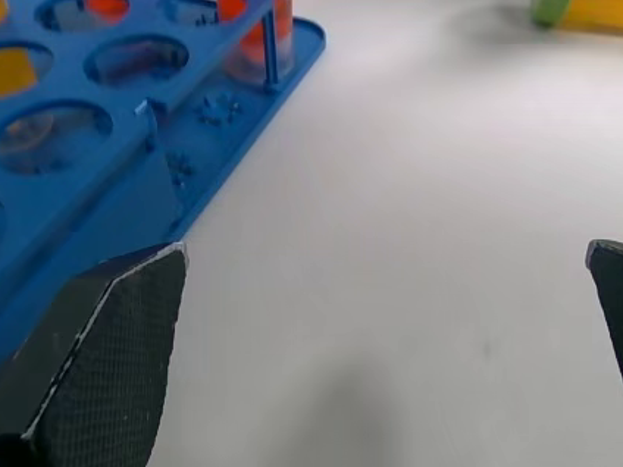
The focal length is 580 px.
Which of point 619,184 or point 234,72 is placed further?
point 234,72

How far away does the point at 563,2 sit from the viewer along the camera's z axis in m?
0.25

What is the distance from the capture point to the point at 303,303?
16.2cm

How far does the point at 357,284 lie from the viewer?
166 mm

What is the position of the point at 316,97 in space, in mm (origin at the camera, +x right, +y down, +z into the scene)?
(2, -53, 224)

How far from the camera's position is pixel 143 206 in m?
0.15

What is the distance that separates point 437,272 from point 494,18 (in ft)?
0.50

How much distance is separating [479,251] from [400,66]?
0.324 ft

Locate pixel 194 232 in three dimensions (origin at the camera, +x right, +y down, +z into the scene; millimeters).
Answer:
(-35, 0, 179)

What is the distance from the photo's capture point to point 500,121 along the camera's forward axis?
8.39 inches

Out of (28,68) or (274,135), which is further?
(274,135)

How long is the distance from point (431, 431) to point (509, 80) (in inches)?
6.00

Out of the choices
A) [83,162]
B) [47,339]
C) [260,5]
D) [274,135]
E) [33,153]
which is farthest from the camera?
[274,135]

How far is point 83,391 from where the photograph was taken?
6.5cm

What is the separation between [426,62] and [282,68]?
2.45 inches

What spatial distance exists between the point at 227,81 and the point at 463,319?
127 millimetres

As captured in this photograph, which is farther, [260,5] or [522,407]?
[260,5]

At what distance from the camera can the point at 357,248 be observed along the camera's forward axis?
174 millimetres

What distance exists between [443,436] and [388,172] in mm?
91

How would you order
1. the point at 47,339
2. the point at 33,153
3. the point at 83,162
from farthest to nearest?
1. the point at 33,153
2. the point at 83,162
3. the point at 47,339

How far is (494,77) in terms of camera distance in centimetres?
23.1

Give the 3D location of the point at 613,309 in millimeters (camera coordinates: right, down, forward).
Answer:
(49, 12, 93)

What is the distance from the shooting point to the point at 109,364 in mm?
71
